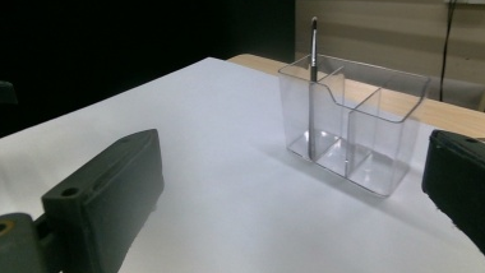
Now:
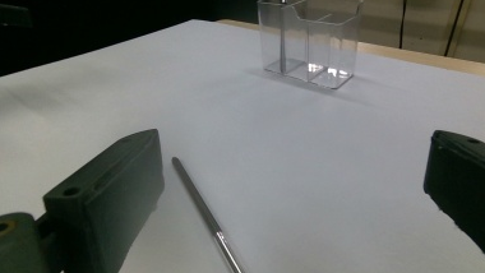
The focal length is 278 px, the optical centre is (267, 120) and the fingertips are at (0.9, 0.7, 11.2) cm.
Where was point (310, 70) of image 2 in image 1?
[349, 160]
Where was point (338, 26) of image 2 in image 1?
[395, 122]
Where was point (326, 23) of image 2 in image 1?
[376, 117]
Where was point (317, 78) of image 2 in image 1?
[358, 172]
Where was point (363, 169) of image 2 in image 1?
out of view
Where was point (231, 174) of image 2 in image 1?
out of view
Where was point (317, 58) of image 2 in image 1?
[358, 141]
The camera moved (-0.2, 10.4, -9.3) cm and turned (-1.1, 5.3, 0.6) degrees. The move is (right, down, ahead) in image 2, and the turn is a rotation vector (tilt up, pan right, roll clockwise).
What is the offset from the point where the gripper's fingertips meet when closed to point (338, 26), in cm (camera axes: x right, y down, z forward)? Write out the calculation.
Match in image 1: (395, 122)
Lens distortion: small
Corrected for the turn = (395, 122) rotated by (1.1, -5.3, -0.6) degrees = (365, 116)
Shift in y = 116 - 26 = 90 px
Pixels from centre = 116 - 120 = -4 px
Depth = (focal length * move down - pixels from centre * move ahead) / shift = (278 * 10.4 - (-4) * (-9.3)) / 90 = (2891.2 - 37.2) / 90 = 2854 / 90 = 31.7 cm
Right of the camera = (x - centre x) * depth / focal length = (338 - 267) * 31.7 / 278 = 8.1 cm
Down from the camera = (y - centre y) * depth / focal length = (26 - 120) * 31.7 / 278 = -10.7 cm
From the fingertips = (right, down, depth) - fingertips = (8.1, -10.7, 31.7) - (0.9, 0.7, 11.2) = (7.2, -11.4, 20.5) cm
If I closed now, would that point be between the fingertips? no
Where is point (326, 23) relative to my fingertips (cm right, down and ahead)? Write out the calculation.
Match in image 1: (376, 117)
Lens distortion: small
Corrected for the turn = (376, 117) rotated by (1.1, -5.3, -0.6) degrees = (347, 111)
Shift in y = 111 - 23 = 88 px
Pixels from centre = 111 - 120 = -9 px
Depth = (focal length * move down - pixels from centre * move ahead) / shift = (278 * 10.4 - (-9) * (-9.3)) / 88 = (2891.2 - 83.7) / 88 = 2807.5 / 88 = 31.9 cm
Right of the camera = (x - centre x) * depth / focal length = (326 - 267) * 31.9 / 278 = 6.8 cm
Down from the camera = (y - centre y) * depth / focal length = (23 - 120) * 31.9 / 278 = -11.1 cm
From the fingertips = (right, down, depth) - fingertips = (6.8, -11.1, 31.9) - (0.9, 0.7, 11.2) = (5.9, -11.8, 20.7) cm
If I closed now, would that point be between the fingertips? no
